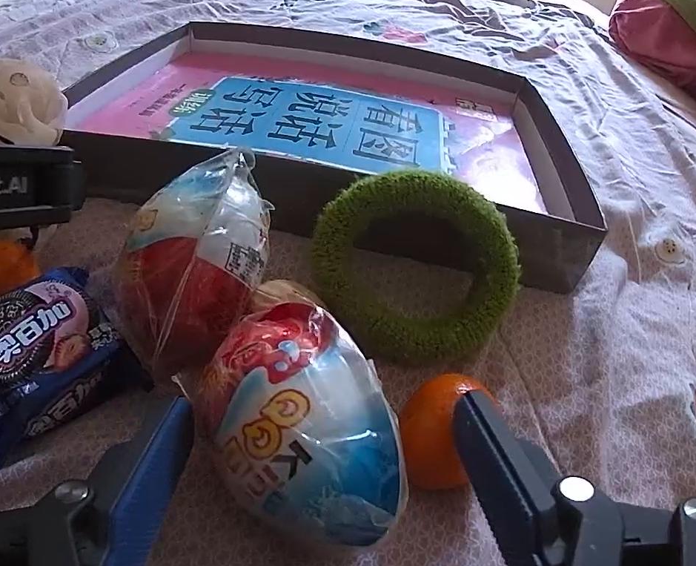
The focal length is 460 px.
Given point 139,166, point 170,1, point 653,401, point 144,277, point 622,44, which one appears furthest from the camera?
point 622,44

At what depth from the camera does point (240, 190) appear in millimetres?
144

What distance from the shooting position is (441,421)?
125mm

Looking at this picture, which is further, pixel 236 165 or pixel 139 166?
pixel 139 166

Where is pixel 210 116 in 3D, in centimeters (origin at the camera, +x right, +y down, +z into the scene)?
(-8.7, -10.6, 26.7)

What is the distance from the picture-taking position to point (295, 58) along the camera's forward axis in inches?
13.94

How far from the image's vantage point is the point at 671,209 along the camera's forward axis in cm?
29.9

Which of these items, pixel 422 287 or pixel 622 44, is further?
pixel 622 44

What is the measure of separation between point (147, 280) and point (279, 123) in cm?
17.2

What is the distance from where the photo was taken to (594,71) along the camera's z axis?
514 mm

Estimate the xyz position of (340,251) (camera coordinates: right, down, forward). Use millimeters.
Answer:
(-3, -12, 166)

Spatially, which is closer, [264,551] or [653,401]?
[264,551]

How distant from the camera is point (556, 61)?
50.2cm

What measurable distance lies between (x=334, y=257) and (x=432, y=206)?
40 millimetres

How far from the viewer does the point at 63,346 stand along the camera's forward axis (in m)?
0.128

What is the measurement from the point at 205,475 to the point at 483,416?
8.2cm

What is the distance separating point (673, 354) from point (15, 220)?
260 mm

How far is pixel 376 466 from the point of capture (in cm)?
9.7

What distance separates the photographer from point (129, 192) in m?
0.201

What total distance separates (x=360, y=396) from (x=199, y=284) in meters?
0.058

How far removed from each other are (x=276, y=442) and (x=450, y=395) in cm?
5.8

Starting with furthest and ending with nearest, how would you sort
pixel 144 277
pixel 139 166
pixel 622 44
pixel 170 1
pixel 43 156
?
pixel 622 44
pixel 170 1
pixel 139 166
pixel 144 277
pixel 43 156

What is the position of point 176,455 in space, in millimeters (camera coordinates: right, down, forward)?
(-39, 40, 95)
